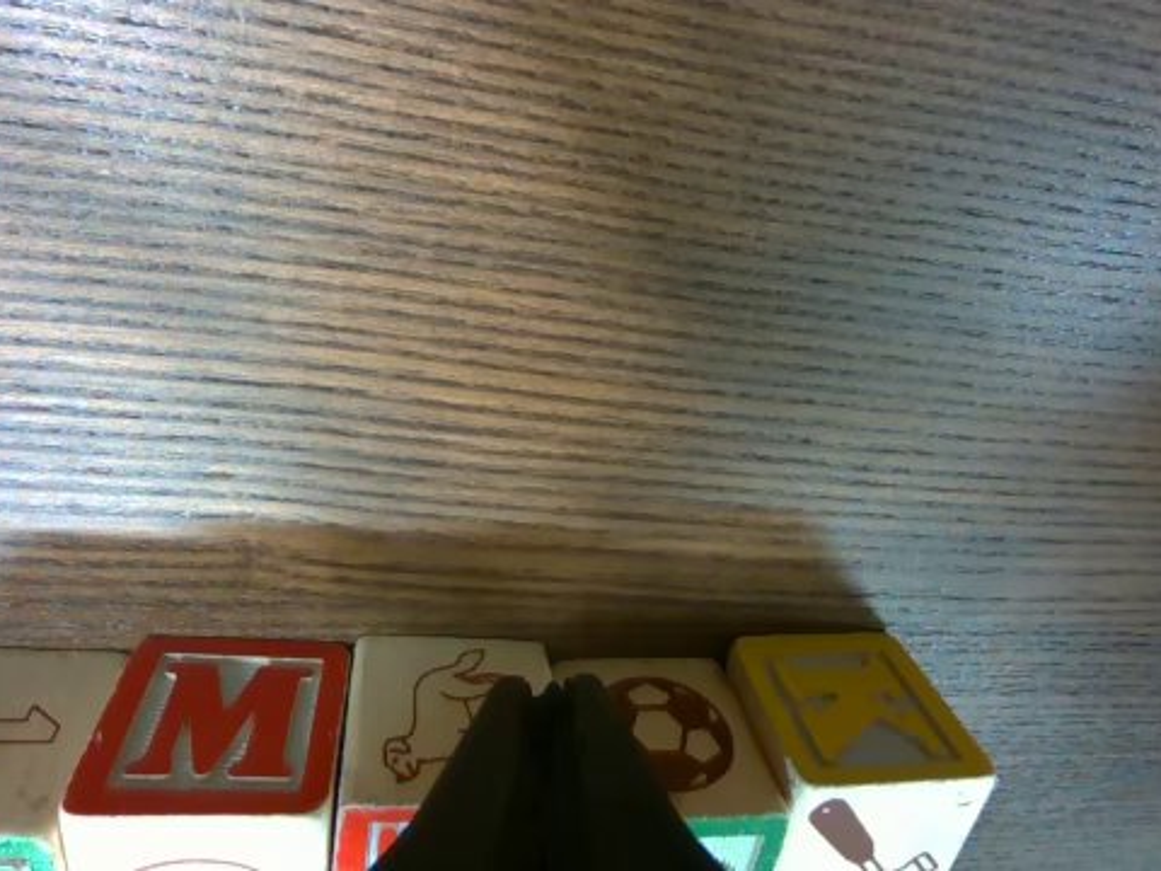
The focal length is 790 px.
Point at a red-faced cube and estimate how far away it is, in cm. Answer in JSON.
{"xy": [199, 789], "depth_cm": 9.2}
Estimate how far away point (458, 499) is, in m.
0.110
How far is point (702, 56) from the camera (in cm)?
8.7
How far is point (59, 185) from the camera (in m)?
0.085
